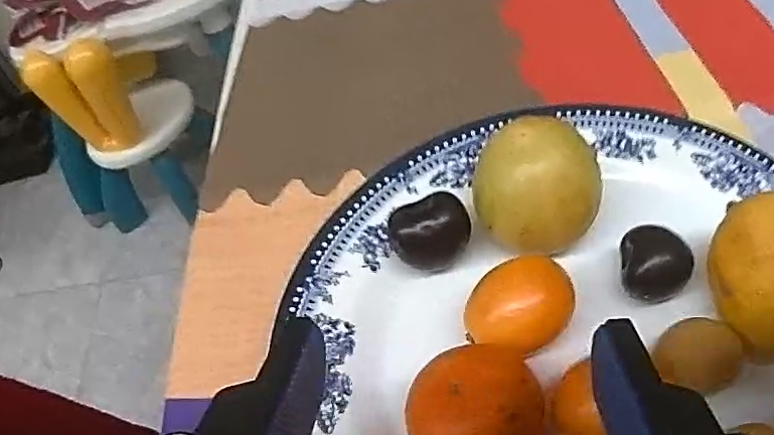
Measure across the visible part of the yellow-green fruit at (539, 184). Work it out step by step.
Physical size ≈ 4.6 cm
Edge pixels: (473, 184), (601, 184)
Apparent size = 601 - 473 = 128 px
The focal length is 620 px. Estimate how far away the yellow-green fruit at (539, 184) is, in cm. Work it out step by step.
Distance from the camera = focal length × physical size / apparent size = 620 × 4.6 / 128 = 22.3 cm
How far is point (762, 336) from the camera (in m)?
0.171
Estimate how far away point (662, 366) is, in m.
0.173
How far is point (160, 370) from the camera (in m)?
1.065
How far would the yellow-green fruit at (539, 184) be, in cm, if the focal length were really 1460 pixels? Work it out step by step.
Distance from the camera = focal length × physical size / apparent size = 1460 × 4.6 / 128 = 52.5 cm
